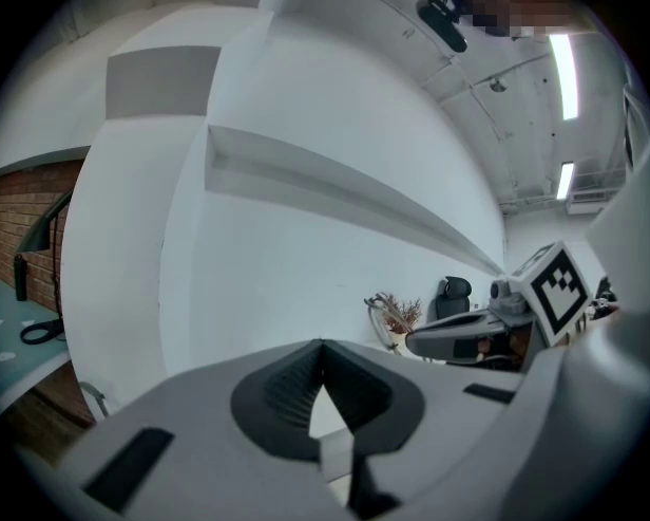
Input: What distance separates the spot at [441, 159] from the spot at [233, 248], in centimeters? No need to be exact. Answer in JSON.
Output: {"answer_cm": 142}
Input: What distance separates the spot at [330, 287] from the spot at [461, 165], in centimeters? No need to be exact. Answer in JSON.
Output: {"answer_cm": 175}
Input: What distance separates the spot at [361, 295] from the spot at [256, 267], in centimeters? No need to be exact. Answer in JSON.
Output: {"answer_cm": 48}
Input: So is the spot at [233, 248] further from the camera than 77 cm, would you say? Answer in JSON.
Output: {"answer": false}
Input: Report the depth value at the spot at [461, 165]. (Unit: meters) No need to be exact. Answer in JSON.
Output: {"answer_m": 1.14}
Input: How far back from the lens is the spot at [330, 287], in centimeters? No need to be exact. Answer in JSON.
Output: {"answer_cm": 66}
